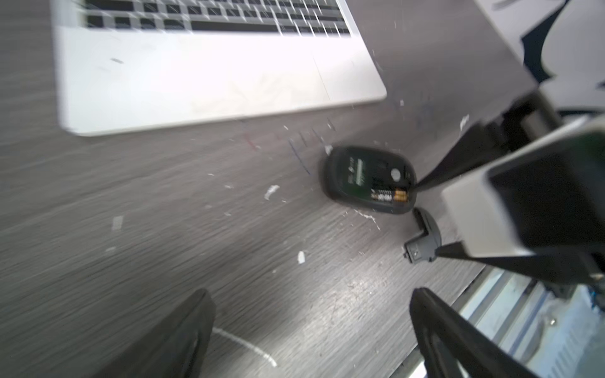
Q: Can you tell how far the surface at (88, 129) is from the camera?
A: about 0.156 m
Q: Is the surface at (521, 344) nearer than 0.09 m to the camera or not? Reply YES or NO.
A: NO
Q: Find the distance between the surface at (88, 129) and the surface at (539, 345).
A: about 0.461 m
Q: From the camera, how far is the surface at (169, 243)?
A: about 0.154 m
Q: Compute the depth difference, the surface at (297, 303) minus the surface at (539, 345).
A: about -0.055 m
